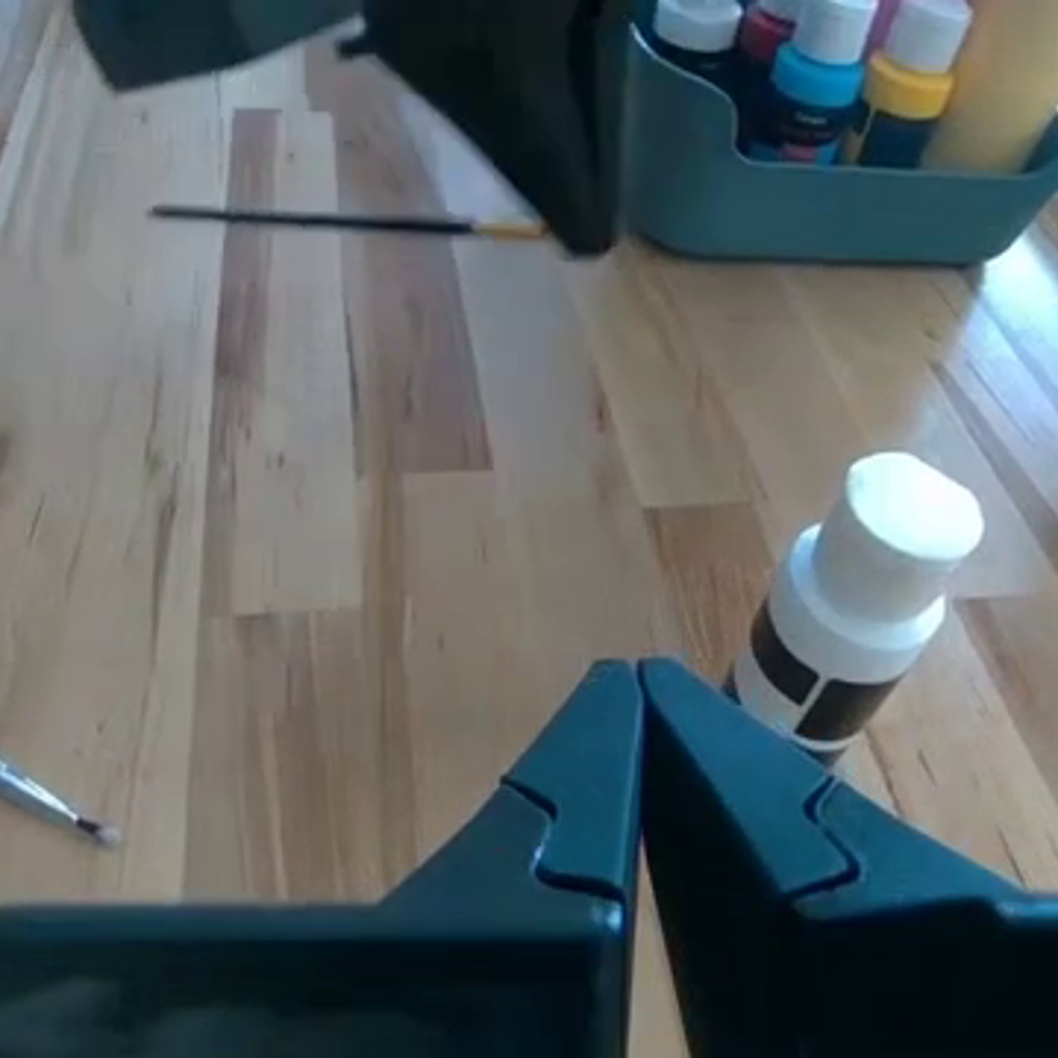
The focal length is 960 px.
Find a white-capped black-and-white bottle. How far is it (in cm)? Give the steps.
Position in the image: (850, 615)
Opposite edges: (787, 554), (924, 645)
Apparent size = √((924 − 787)² + (645 − 554)²) = 164 px
Physical size ≈ 3.2 cm
Depth = focal length × physical size / apparent size = 960 × 3.2 / 164 = 18.7 cm
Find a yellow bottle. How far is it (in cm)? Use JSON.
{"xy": [1027, 42], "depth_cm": 35.2}
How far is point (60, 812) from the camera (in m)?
0.216
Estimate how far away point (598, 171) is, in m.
0.238
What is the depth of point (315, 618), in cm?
26.1
